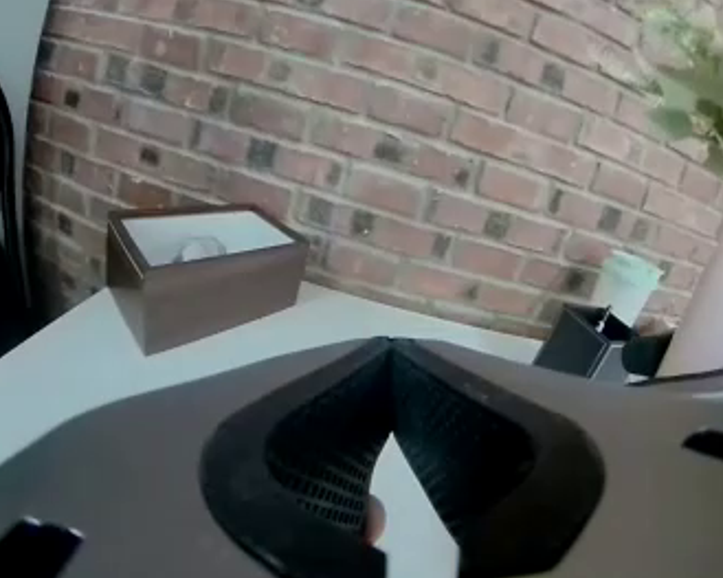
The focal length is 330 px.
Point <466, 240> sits 47 centimetres from the camera.
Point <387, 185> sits 43 centimetres from the camera.
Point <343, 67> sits 36 centimetres from the camera.
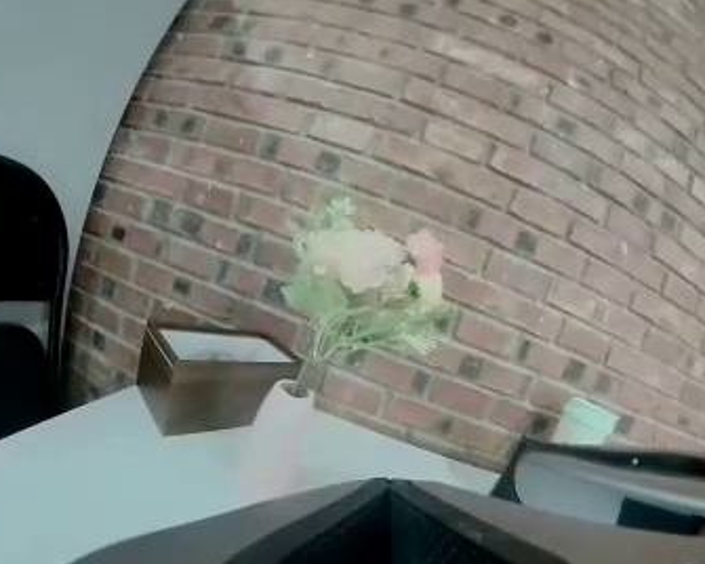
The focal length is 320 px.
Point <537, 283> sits 48 centimetres from the camera.
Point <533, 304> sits 48 centimetres from the camera.
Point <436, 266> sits 29 centimetres from the camera.
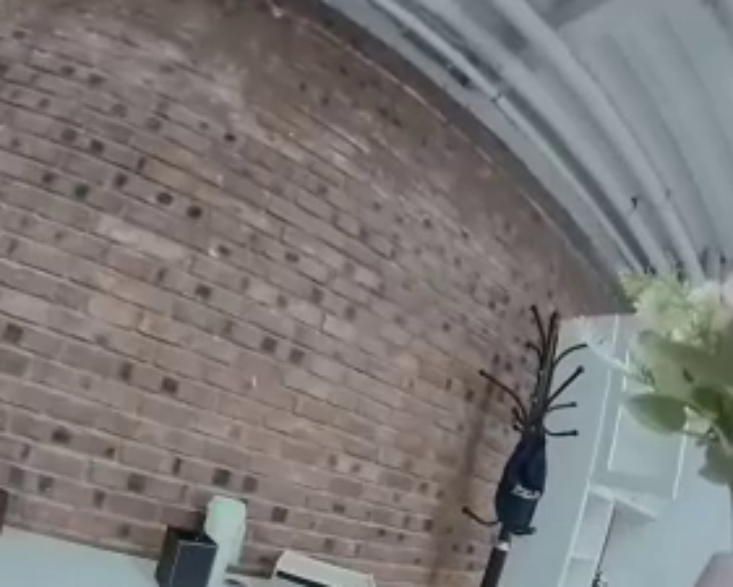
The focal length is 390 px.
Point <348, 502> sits 96 centimetres from the camera.
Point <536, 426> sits 109 centimetres from the camera.
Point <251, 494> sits 83 centimetres from the camera.
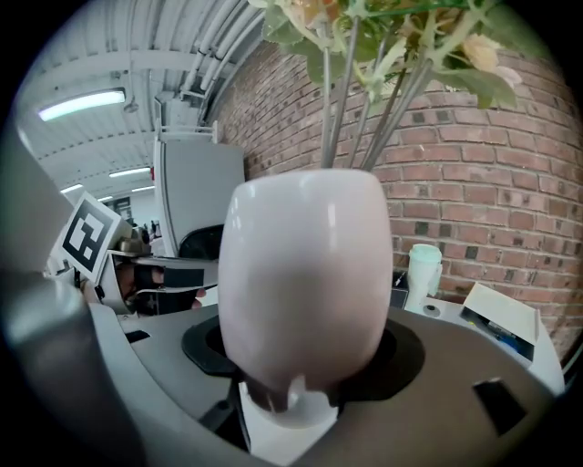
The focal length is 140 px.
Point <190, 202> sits 64 centimetres from the camera.
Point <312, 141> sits 53 centimetres from the camera.
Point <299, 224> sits 5 centimetres from the camera.
